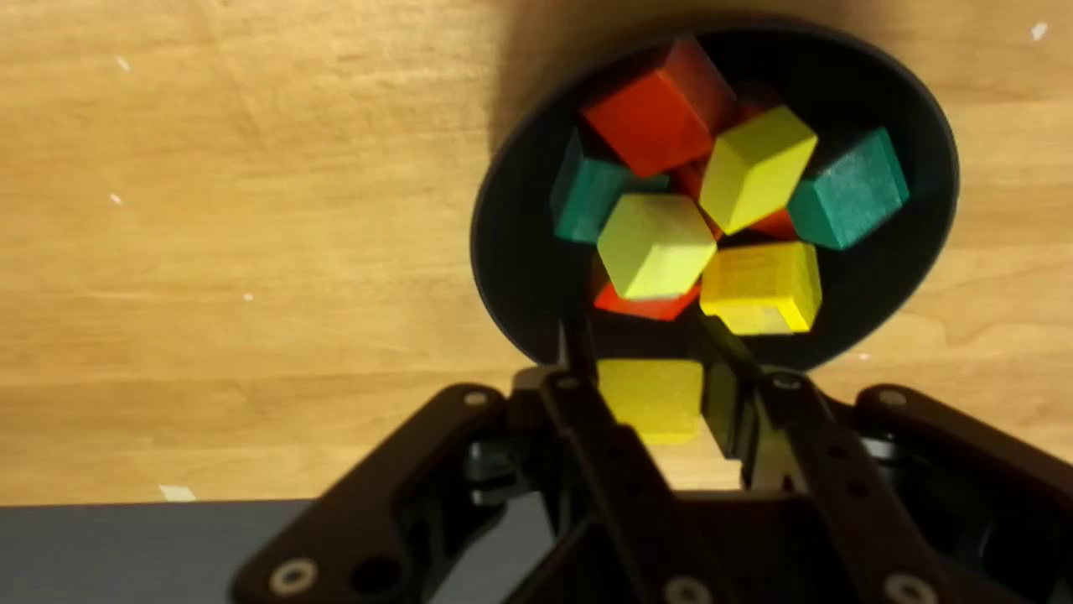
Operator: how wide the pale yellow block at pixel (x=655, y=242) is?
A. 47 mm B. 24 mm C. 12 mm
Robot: A
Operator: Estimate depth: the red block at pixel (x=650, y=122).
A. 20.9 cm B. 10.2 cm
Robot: A
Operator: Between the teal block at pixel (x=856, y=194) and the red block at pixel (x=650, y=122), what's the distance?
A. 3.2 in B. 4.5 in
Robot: A
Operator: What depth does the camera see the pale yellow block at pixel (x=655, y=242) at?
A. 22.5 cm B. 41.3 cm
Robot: A
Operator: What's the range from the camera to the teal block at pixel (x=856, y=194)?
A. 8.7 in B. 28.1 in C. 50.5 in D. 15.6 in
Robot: A
